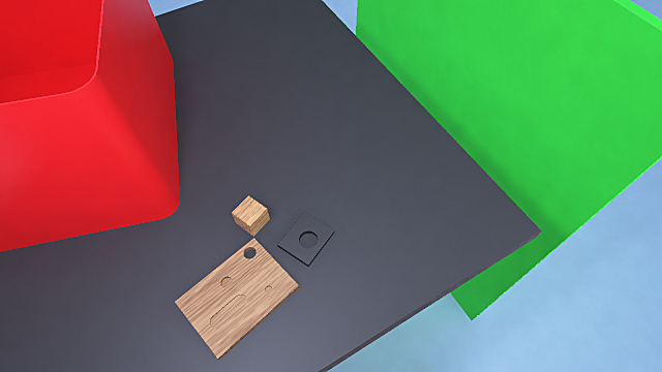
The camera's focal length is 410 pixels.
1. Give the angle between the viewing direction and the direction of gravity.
~32°
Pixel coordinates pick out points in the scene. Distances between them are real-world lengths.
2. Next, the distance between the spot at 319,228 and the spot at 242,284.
~13.5 cm
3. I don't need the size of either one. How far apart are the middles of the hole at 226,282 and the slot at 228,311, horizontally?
~4.0 cm
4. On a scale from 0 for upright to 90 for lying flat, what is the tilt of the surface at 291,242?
~90°
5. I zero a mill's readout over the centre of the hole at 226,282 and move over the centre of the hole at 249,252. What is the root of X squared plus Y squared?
~5.1 cm
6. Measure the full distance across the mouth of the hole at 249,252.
~1.8 cm
